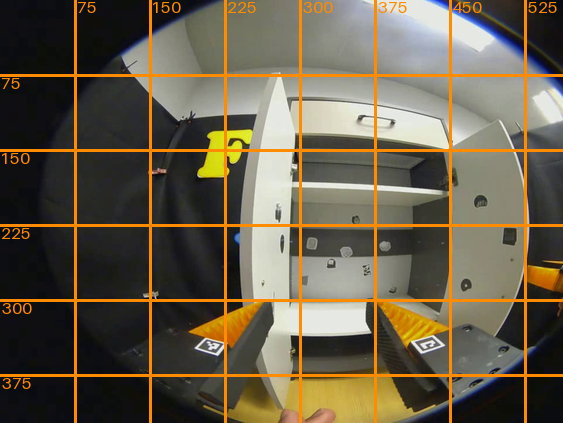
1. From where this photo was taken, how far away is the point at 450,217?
It's roughly 38.9cm from the lens.
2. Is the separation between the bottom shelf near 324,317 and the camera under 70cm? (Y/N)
Y
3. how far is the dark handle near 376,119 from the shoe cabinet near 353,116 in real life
Roughly 7.2cm in a straight line.
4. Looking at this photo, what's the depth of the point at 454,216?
Roughly 36.2cm.
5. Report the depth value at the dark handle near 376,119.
I'd estimate 44.9cm.
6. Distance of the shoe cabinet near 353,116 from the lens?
Maybe 46.2cm.
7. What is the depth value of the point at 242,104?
Maybe 104.8cm.
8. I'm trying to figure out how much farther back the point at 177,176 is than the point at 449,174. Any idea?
About 51.3cm further away.
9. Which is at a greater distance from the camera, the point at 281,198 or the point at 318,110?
The point at 318,110, by depth.
